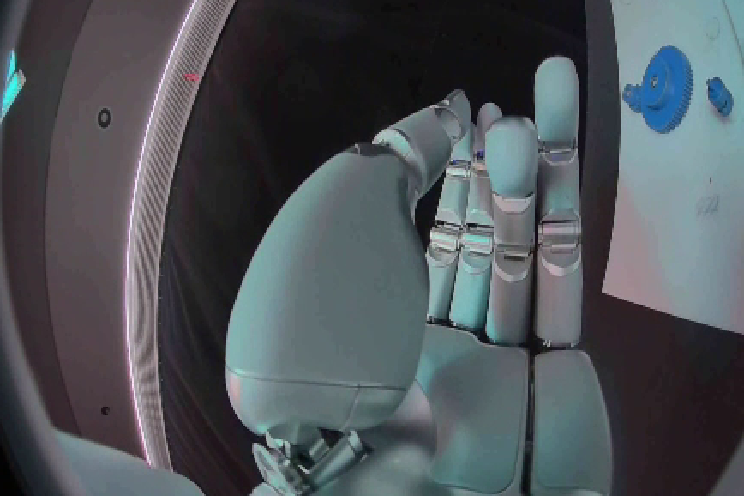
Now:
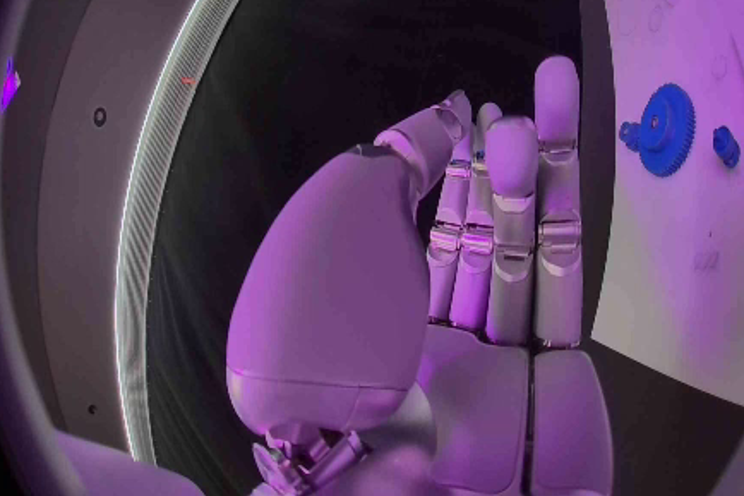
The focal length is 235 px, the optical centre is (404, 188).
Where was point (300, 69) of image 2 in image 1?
[304, 57]
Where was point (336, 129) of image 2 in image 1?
[343, 114]
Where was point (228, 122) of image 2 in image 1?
[234, 115]
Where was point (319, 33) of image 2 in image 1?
[322, 21]
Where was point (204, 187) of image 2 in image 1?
[212, 182]
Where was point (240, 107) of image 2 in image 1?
[245, 99]
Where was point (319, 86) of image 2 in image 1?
[324, 73]
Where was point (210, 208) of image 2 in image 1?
[218, 201]
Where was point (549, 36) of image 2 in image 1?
[551, 13]
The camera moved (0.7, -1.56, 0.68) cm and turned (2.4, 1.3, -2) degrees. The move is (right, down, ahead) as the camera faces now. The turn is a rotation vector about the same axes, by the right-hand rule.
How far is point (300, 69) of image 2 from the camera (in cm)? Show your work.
Same point in image 1: (304, 57)
Lens distortion: too large to triangulate
Depth by eye: about 73.0 cm
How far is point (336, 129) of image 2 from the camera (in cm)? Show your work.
Same point in image 1: (343, 114)
Lens distortion: too large to triangulate
Depth by eye: about 63.8 cm
